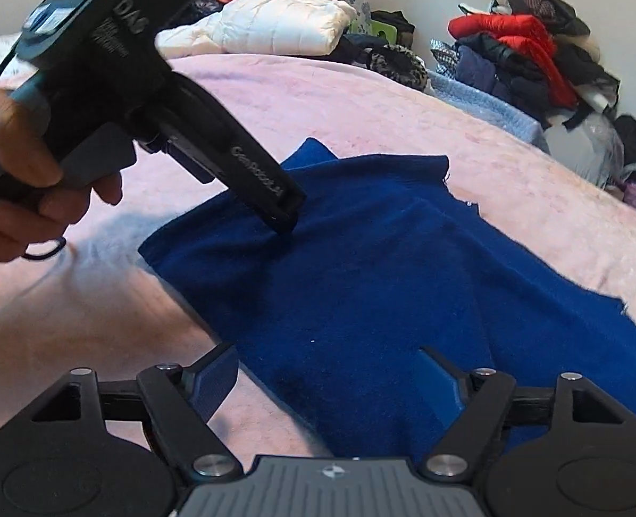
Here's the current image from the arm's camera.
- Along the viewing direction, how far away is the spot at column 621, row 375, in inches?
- ~8.3 inches
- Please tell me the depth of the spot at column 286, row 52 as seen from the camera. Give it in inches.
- ~30.8 inches
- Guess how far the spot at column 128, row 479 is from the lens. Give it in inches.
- ~1.9 inches
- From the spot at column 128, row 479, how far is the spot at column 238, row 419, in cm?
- ~13.3 centimeters
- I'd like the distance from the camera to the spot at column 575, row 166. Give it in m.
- ~1.509 meters
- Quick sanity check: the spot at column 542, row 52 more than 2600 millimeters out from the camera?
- no
